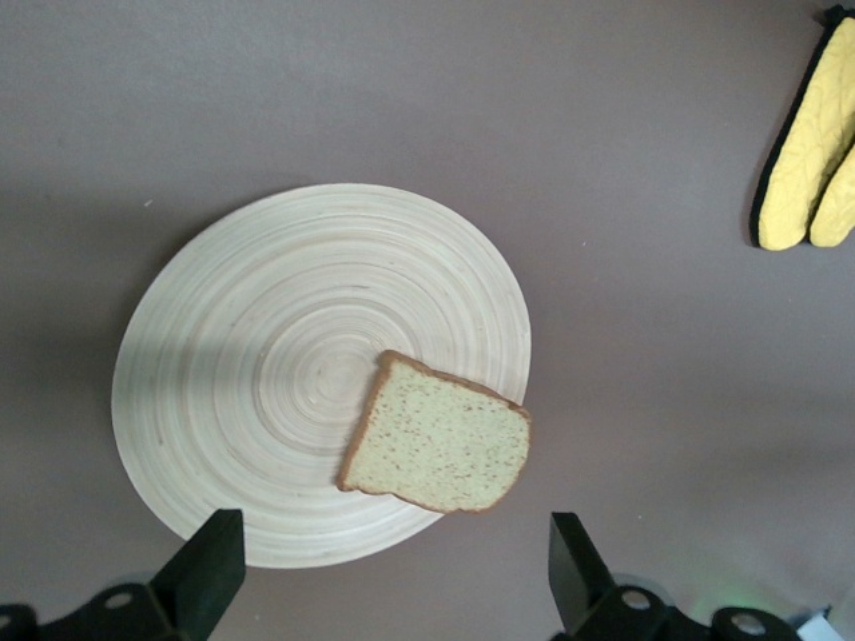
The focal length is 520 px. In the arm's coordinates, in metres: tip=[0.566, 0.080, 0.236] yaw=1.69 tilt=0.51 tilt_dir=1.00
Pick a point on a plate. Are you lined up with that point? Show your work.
Plate: pixel (253, 359)
Where the gripper would land: (285, 302)
Offset right in the image ≈ -0.027 m
Offset up in the image ≈ -0.038 m
Image right, in the arm's axes = (cos(yaw), sin(yaw)) = (cos(1.69), sin(1.69)) = (-0.119, 0.993)
Image up, in the arm's axes = (-sin(yaw), cos(yaw)) = (-0.993, -0.119)
Move = offset right * image right + offset up * image up = -0.027 * (-0.119, 0.993) + (-0.038) * (-0.993, -0.119) = (0.041, -0.022) m
Target = tip + move = (0.566, 0.080) + (0.041, -0.022) = (0.607, 0.058) m
Distance to move = sqrt(0.041^2 + (-0.022)^2) = 0.047 m
Lined up (within 0.02 m)? 0.047 >= 0.02, so no
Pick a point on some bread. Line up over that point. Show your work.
Bread: pixel (438, 436)
Where the gripper would land: (285, 302)
Offset right in the image ≈ 0.099 m
Offset up in the image ≈ -0.120 m
Image right, in the arm's axes = (cos(yaw), sin(yaw)) = (cos(1.69), sin(1.69)) = (-0.119, 0.993)
Image up, in the arm's axes = (-sin(yaw), cos(yaw)) = (-0.993, -0.119)
Move = offset right * image right + offset up * image up = 0.099 * (-0.119, 0.993) + (-0.120) * (-0.993, -0.119) = (0.107, 0.113) m
Target = tip + move = (0.566, 0.080) + (0.107, 0.113) = (0.673, 0.193) m
Distance to move = sqrt(0.107^2 + 0.113^2) = 0.156 m
Lined up before the move (within 0.02 m)? 0.156 >= 0.02, so no
